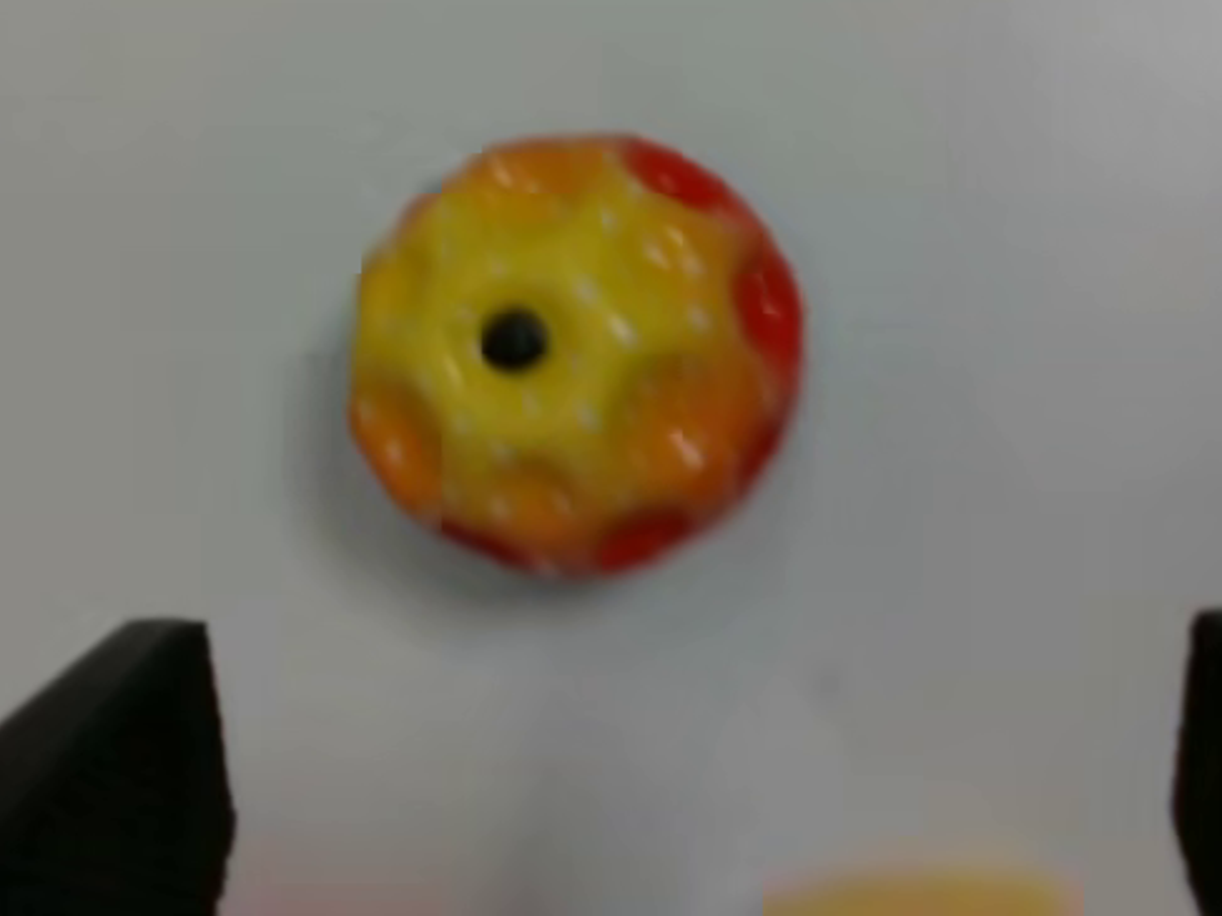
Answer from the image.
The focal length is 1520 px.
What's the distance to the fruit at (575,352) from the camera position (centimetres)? 20.1 centimetres
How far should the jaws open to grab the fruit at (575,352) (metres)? 0.063 metres
